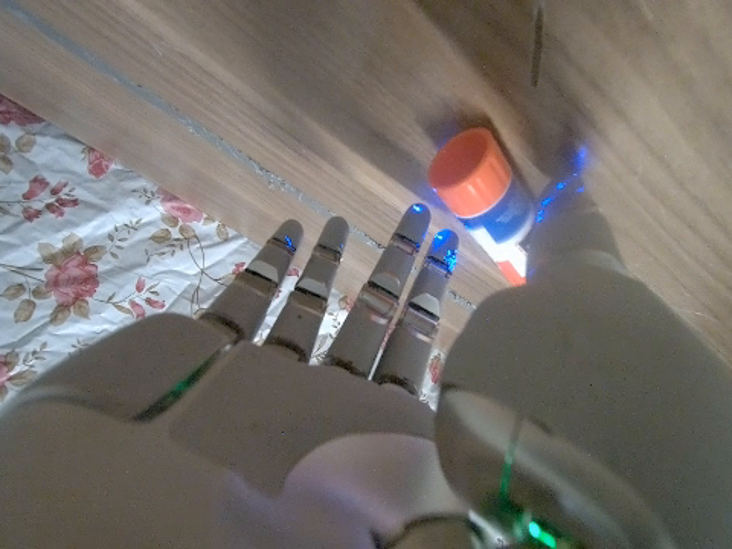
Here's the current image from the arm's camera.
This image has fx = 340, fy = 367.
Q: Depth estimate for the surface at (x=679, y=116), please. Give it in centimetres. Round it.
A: 10 cm
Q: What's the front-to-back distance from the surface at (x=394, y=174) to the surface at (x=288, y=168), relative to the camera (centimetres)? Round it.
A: 5 cm
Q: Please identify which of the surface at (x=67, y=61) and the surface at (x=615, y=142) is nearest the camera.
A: the surface at (x=615, y=142)
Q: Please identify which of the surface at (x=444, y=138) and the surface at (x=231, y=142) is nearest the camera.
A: the surface at (x=444, y=138)
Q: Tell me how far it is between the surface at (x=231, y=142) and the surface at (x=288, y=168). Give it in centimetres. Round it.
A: 4 cm
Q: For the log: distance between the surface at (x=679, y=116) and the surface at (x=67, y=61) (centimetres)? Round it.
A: 34 cm
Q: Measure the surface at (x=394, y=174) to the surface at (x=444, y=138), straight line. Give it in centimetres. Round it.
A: 4 cm
